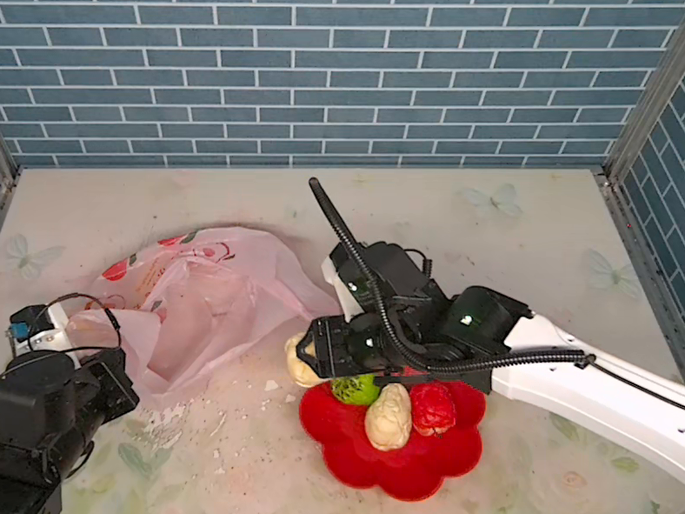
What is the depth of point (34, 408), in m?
0.528
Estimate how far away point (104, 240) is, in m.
1.125
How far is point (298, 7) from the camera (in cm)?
100.1
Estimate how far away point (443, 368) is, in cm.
53.9
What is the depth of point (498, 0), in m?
1.000
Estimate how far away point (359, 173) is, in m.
1.233
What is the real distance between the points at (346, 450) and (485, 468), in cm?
18.9
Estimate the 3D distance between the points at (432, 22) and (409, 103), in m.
0.165
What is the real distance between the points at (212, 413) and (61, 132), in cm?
62.1
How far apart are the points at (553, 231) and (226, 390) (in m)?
0.654
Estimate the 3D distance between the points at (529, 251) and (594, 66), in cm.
33.6
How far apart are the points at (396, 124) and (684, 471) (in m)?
0.825
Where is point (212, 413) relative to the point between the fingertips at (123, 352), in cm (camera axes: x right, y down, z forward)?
8.7, 12.0, 16.2
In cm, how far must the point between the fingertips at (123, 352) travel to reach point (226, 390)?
23.3
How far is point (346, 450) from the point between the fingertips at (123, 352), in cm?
33.9
